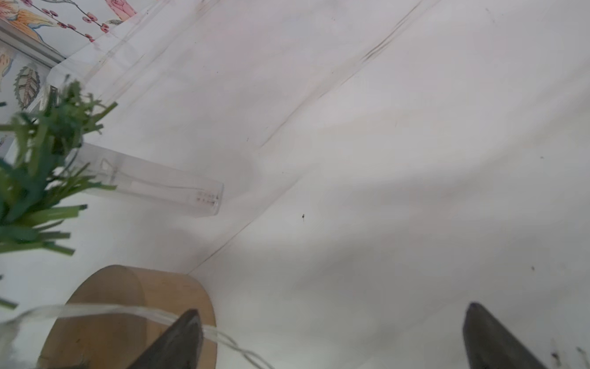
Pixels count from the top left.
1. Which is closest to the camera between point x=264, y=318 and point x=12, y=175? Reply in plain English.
In the comparison between point x=264, y=318 and point x=12, y=175, the closer to the camera is point x=12, y=175.
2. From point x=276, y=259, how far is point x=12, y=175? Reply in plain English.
The distance separating point x=276, y=259 and point x=12, y=175 is roughly 13 cm.
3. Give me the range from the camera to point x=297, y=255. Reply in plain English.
The image puts point x=297, y=255 at a depth of 19 cm.
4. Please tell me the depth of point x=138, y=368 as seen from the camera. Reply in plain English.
The estimated depth of point x=138, y=368 from the camera is 8 cm.
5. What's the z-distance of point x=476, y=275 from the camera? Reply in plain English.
Point x=476, y=275 sits 13 cm from the camera.
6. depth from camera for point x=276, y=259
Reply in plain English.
From the lens, point x=276, y=259 is about 20 cm away.
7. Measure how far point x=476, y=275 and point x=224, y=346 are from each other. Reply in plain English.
Point x=476, y=275 and point x=224, y=346 are 15 cm apart.
